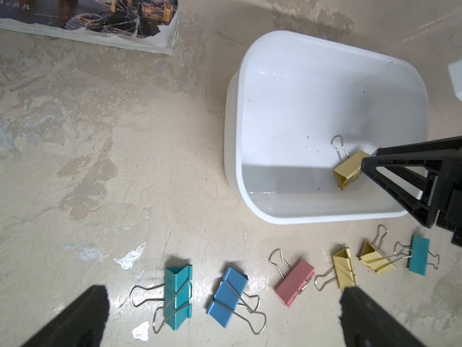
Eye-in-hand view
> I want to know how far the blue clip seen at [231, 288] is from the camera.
It's 25.7 centimeters away.
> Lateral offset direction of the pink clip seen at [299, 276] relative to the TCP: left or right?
That's right.
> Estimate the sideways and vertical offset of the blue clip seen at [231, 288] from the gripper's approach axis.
The gripper should go 0.6 centimeters to the right and 14.0 centimeters down.
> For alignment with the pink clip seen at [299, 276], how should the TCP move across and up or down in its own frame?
Aligning the claw with the pink clip seen at [299, 276] in the gripper's own frame takes 8.6 centimeters to the right and 15.5 centimeters down.
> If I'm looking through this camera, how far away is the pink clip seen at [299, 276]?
The depth is 28.7 centimeters.
